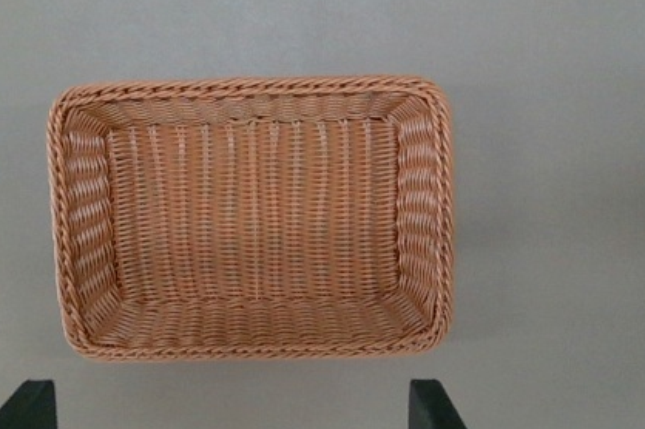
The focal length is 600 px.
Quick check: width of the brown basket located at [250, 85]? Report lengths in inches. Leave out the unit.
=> 9.5
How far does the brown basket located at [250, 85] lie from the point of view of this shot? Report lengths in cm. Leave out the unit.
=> 50.2
